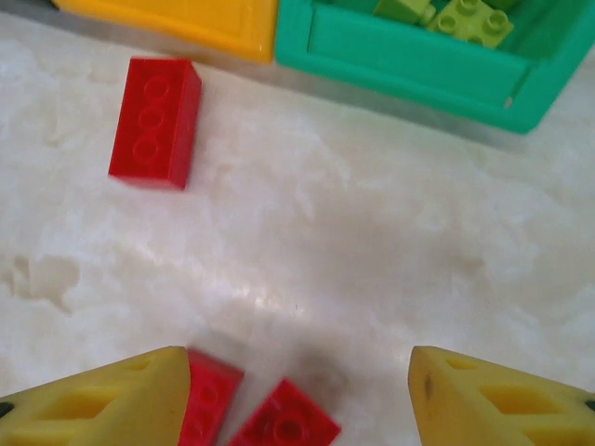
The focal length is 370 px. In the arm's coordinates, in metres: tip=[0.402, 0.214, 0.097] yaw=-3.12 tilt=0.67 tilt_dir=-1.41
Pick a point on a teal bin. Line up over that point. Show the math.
Teal bin: at (505, 87)
Where the gripper would land: (317, 336)
Error right in the image ≈ 0.081 m
Error up in the image ≈ 0.102 m
Image right, in the arm's axes = (cos(yaw), sin(yaw)) = (cos(-3.12), sin(-3.12)) = (-1.000, -0.022)
Image up, in the arm's axes = (-sin(yaw), cos(yaw)) = (0.022, -1.000)
Move = error right * image right + error up * image up = 0.081 * (-1.000, -0.022) + 0.102 * (0.022, -1.000) = (-0.079, -0.104) m
Goal = tip + move = (0.402, 0.214) + (-0.079, -0.104) = (0.323, 0.110) m
Distance to move = sqrt((-0.079)^2 + (-0.104)^2) = 0.131 m
Lined up before moving (within 0.02 m)? 0.131 >= 0.02, so no
